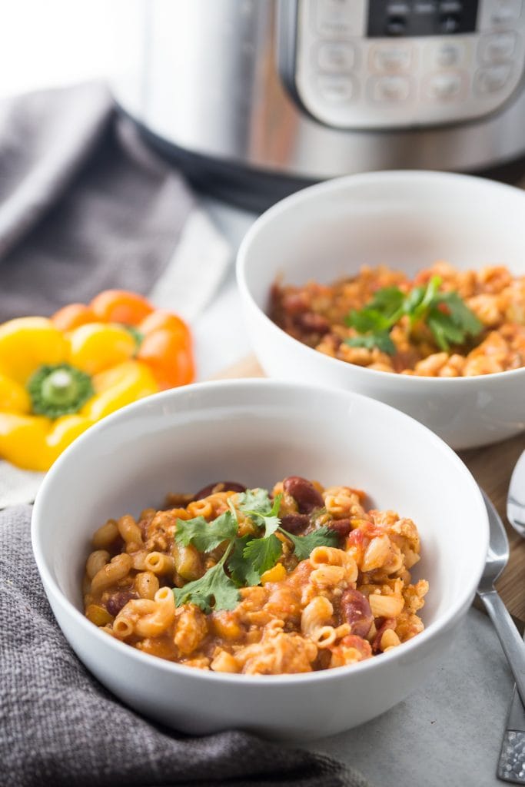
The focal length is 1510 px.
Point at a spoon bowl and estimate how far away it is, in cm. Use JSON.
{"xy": [493, 549], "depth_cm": 53.8}
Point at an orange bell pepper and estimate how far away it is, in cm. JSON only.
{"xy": [147, 332], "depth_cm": 66.7}
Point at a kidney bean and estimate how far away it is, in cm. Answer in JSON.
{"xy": [221, 489], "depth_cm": 53.8}
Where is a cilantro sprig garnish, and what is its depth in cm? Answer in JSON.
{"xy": [239, 550], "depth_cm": 50.0}
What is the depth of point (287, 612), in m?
0.475
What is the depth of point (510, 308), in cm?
61.4
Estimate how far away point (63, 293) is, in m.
0.705
